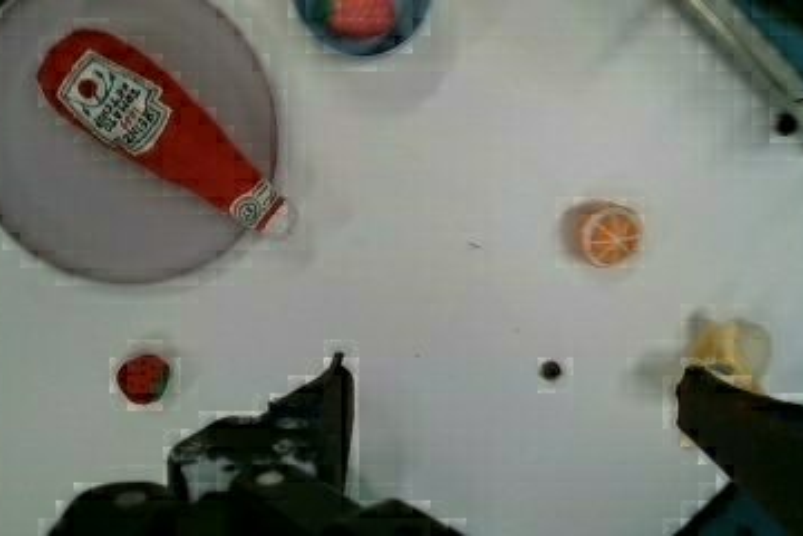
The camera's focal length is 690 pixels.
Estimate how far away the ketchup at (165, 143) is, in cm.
49.4
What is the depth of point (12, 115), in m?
0.535
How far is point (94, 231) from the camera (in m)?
0.543
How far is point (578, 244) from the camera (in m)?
0.566
